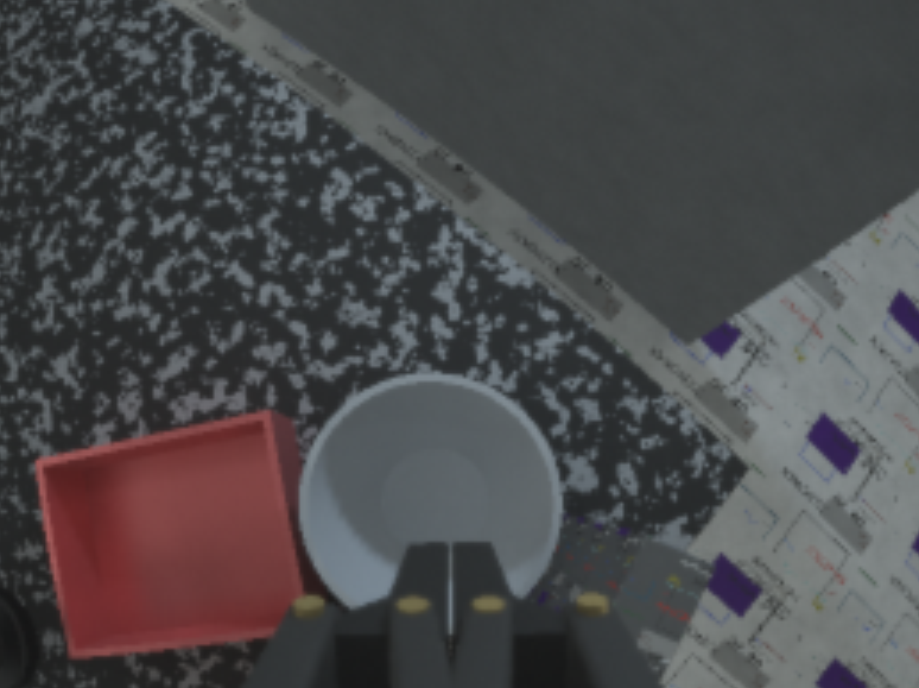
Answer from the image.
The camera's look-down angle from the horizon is 78 degrees.
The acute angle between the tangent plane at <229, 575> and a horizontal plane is 0 degrees.
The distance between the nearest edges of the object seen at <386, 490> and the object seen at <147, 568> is 1.5 cm.
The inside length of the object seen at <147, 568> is 16.0 cm.
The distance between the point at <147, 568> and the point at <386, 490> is 18.0 cm.
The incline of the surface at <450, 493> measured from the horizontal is 0 degrees.
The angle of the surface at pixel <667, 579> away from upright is 90 degrees.
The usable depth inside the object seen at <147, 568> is 5.5 cm.
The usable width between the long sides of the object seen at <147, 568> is 12.2 cm.
